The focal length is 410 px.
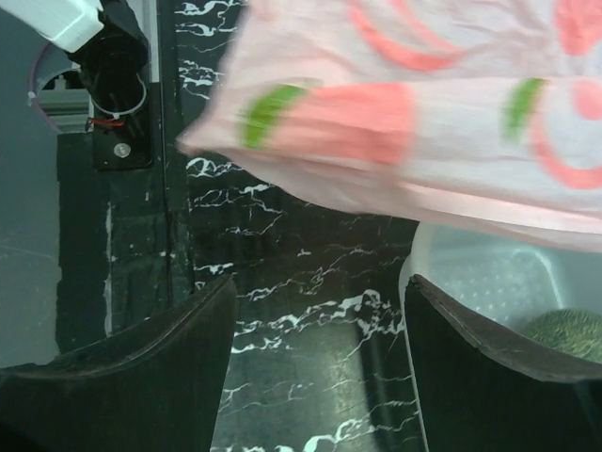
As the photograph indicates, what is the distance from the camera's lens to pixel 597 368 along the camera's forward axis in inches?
2.57

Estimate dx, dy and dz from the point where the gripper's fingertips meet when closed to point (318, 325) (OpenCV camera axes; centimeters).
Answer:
(1.4, 9.6, 33.0)

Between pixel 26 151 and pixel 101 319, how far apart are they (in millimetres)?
233

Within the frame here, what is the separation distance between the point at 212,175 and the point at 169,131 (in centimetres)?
8.5

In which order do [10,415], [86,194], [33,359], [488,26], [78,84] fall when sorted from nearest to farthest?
[10,415] < [488,26] < [33,359] < [86,194] < [78,84]

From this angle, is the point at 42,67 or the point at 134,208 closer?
the point at 134,208

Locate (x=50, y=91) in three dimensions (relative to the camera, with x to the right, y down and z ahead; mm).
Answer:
(-323, -173, 543)

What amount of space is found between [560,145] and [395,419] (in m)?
0.363

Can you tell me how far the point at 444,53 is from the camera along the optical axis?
24.1cm

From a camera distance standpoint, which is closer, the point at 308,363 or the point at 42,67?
the point at 308,363

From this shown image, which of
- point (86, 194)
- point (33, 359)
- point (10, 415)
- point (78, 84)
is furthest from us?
point (78, 84)

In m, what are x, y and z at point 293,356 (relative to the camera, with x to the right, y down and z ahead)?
(-0.007, 0.149, 0.466)

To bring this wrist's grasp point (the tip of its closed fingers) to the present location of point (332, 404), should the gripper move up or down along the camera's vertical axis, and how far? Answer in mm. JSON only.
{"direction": "down", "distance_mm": 180}

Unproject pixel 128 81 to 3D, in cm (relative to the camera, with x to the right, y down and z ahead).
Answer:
(-19.5, -16.4, 47.4)

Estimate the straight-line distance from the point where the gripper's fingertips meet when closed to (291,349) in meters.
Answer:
0.342

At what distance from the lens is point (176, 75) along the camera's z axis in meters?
0.569

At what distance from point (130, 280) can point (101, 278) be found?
0.104ft

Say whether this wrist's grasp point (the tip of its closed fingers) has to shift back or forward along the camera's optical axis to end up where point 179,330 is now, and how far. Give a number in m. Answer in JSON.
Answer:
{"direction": "back", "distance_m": 0.055}

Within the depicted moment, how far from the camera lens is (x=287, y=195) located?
0.526m

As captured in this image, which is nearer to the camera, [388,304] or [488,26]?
[488,26]

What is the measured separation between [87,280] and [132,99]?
22.0 centimetres

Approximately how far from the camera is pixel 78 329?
0.457 metres

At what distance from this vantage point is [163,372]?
8.3cm

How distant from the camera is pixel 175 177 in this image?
0.525m

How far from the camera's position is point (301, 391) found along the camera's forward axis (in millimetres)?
455

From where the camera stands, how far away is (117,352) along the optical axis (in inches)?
3.14

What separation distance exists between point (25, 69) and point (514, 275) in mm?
693
